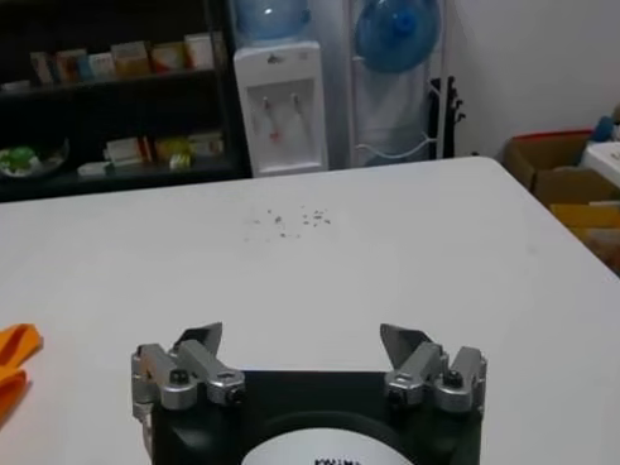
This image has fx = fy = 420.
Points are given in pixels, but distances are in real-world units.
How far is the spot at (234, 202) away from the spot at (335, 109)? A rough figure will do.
4 ft.
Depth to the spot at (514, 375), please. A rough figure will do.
1 ft.
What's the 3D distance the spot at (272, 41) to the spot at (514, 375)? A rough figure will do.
5 ft.
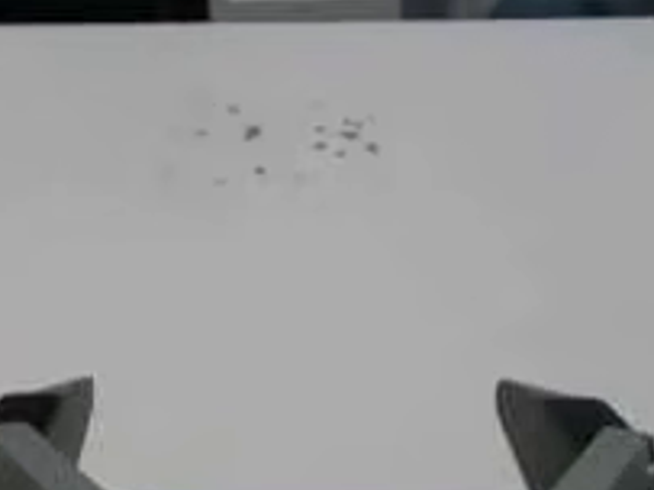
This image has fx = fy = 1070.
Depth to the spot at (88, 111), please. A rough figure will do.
2 ft.
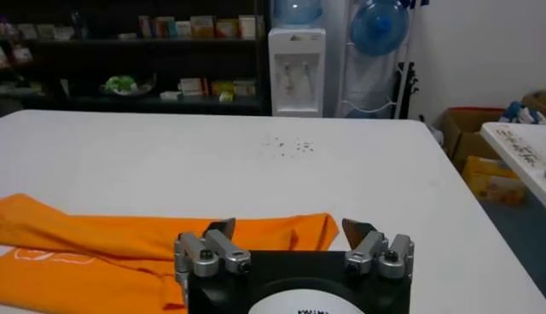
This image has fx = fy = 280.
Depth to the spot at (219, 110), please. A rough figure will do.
6 ft.
